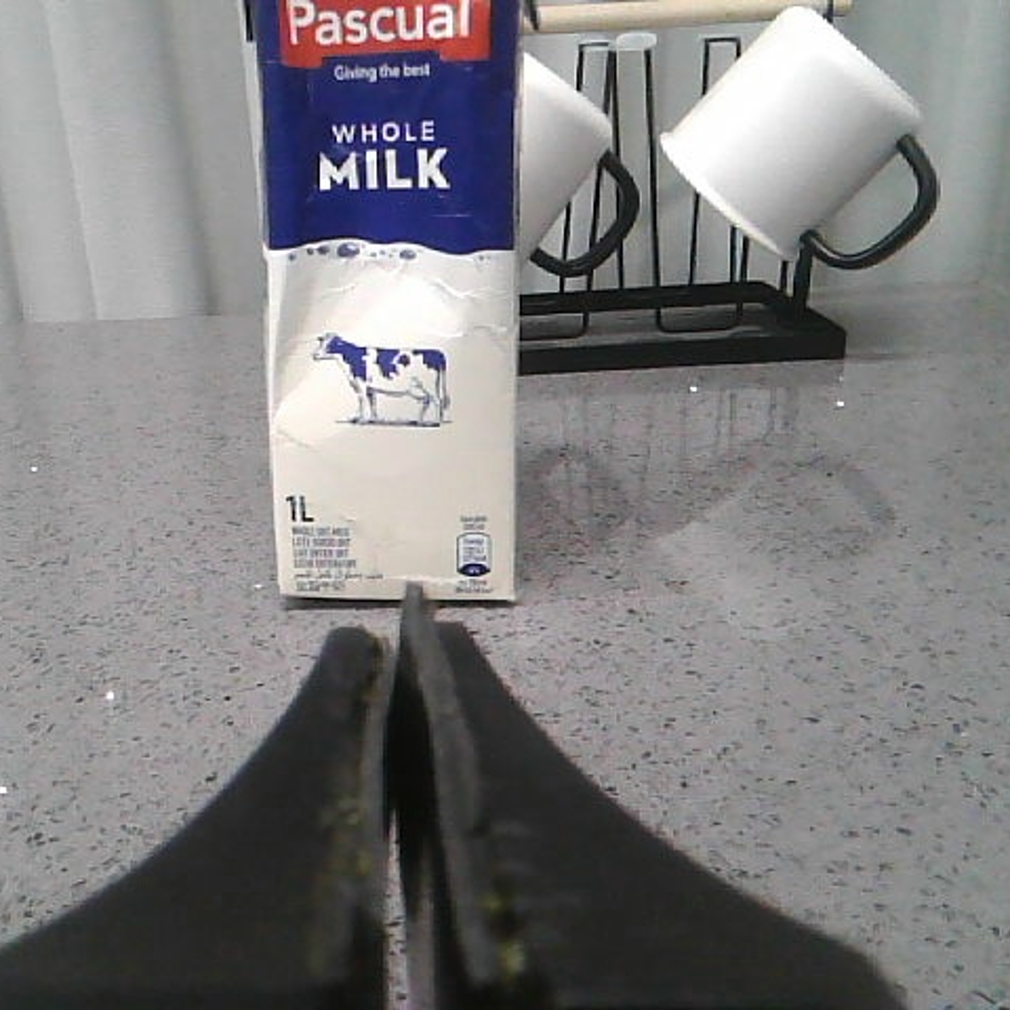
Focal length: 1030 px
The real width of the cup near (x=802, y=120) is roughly 12 centimetres.
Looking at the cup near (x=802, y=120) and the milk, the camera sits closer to the milk.
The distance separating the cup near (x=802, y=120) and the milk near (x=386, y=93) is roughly 28 centimetres.
